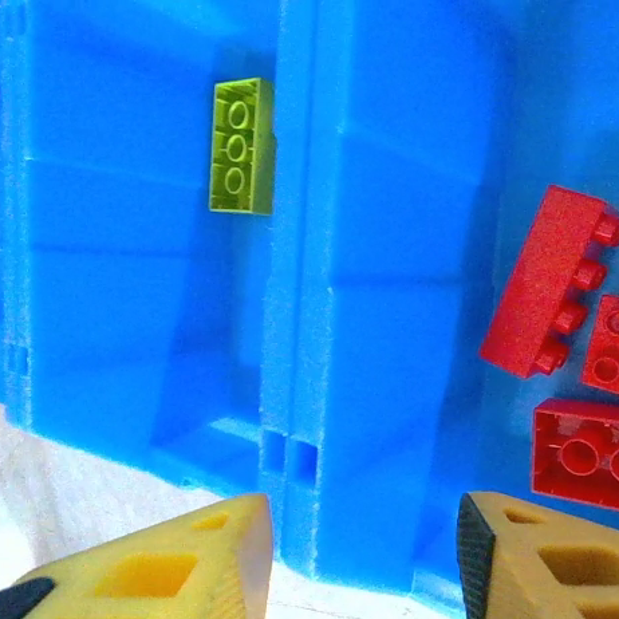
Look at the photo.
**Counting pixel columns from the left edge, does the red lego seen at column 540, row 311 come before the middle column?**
no

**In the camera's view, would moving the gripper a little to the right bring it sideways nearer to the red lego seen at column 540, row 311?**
yes

